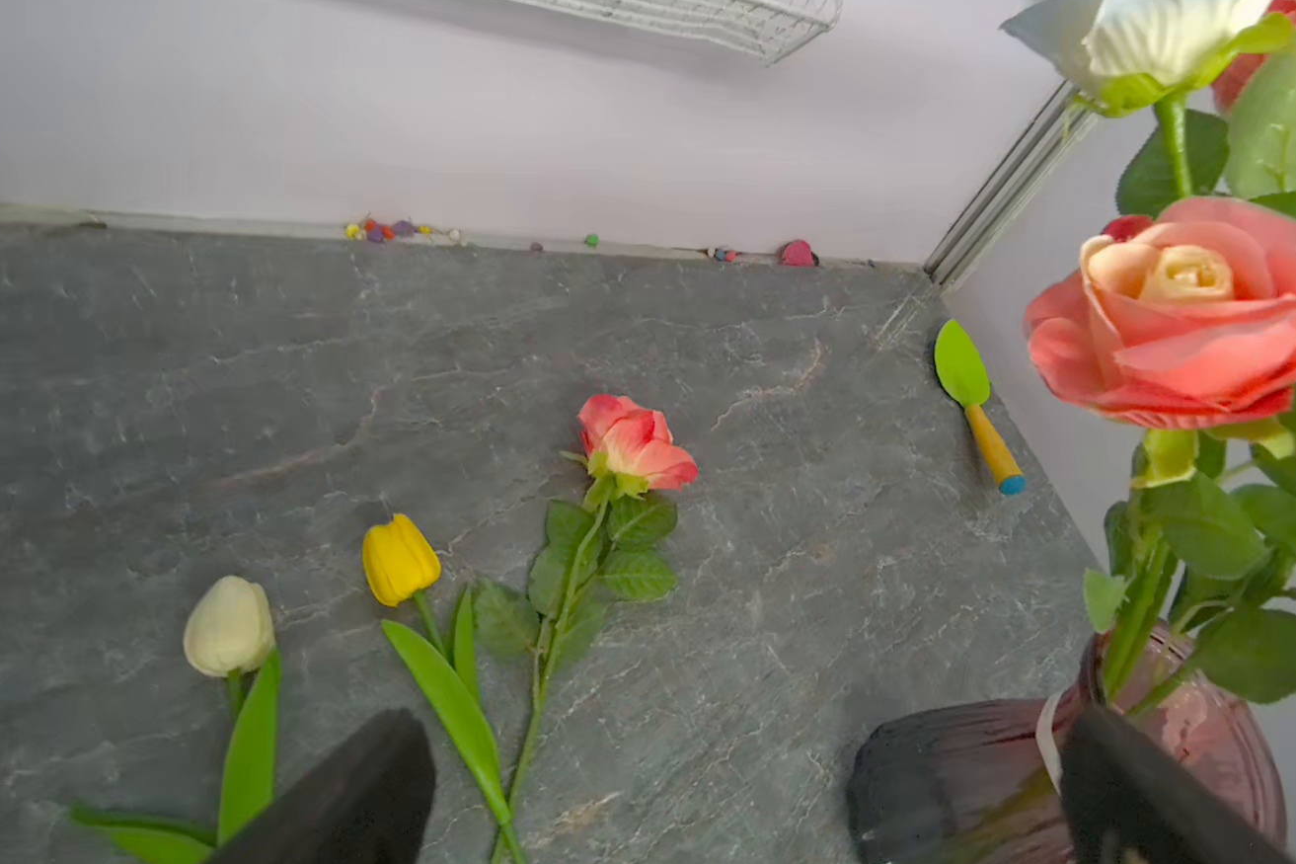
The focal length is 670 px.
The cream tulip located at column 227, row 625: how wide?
~42 millimetres.

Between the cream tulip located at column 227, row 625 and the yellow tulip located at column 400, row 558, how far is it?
~79 millimetres.

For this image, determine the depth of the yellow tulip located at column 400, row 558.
~369 millimetres.

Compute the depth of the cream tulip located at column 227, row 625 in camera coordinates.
~325 millimetres.

